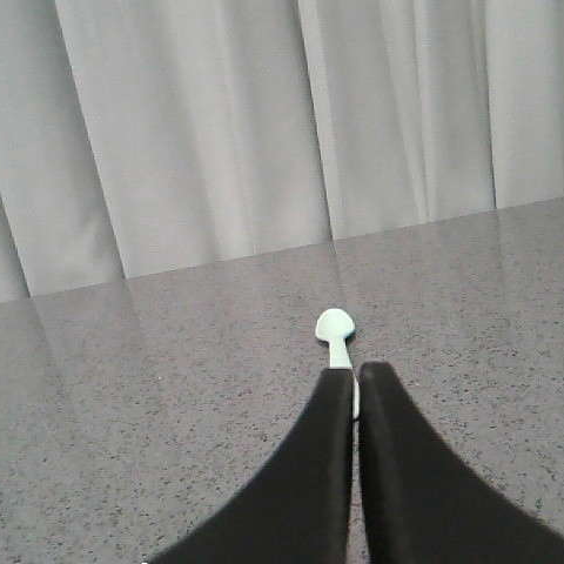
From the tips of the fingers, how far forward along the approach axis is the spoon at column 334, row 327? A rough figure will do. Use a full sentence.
The remaining forward travel before the fingers are even with the spoon at column 334, row 327 is 0.32 meters.

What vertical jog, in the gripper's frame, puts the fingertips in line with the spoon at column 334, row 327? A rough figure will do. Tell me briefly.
You'd move 0.16 meters down.

